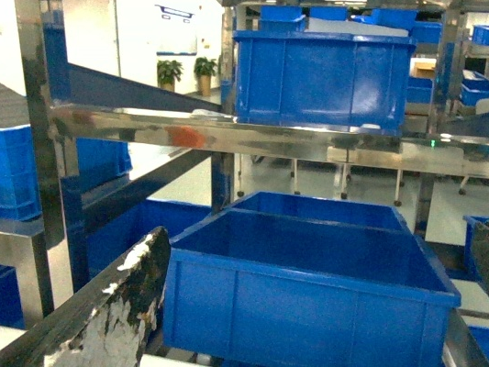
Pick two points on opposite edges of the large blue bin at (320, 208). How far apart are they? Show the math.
Real size: about 47.5 cm
Opposite edges: (243, 198), (403, 220)
Size in pixels = sqrt((403 - 243)^2 + (220 - 198)^2) = 162 px
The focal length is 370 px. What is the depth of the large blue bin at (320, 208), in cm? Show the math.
Distance = focal length * real size / size in pixels = 370 * 47.5 / 162 = 108.5 cm
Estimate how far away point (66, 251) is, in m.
0.533
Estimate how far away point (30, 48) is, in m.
0.465
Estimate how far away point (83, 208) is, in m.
0.644
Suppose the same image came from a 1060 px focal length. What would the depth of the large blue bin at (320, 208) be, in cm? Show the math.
Distance = focal length * real size / size in pixels = 1060 * 47.5 / 162 = 310.8 cm
